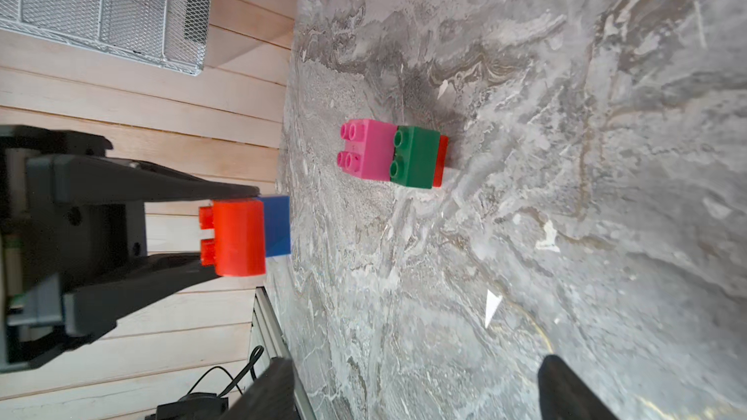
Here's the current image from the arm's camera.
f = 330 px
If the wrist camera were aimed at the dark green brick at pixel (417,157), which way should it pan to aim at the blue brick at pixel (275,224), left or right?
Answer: Left
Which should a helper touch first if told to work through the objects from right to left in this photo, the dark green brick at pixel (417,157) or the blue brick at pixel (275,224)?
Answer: The dark green brick
